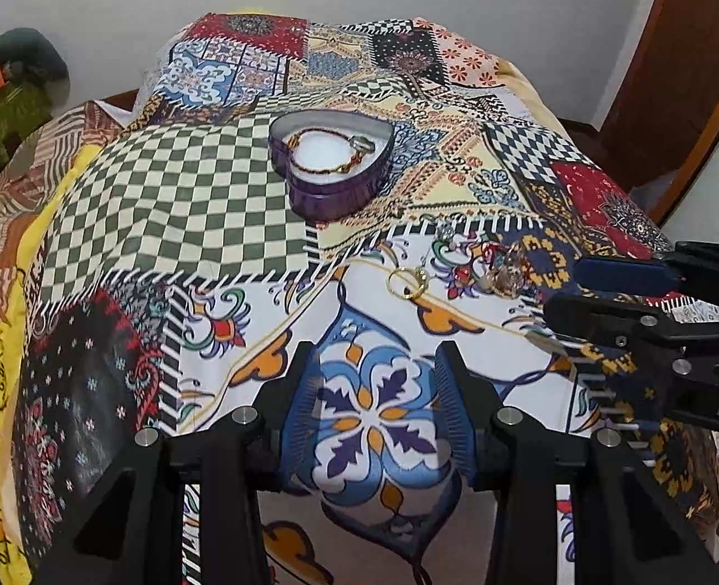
Could you tell me how far apart the bedspread seen at (167, 196) and the point at (328, 265) really are? Approx. 0.144 m.
Find the distance between the bedspread seen at (167, 196) and the camera. Approx. 0.228 m.
Depth of the point at (512, 160) from the viewer? Approx. 0.282 m.
distance from camera to the point at (549, 82)? Approx. 1.433 m.
Is it the point at (489, 325) or the point at (328, 265) that's farther from the camera? The point at (328, 265).
Who's closer to the camera, the point at (342, 55) or the point at (641, 341)? The point at (641, 341).
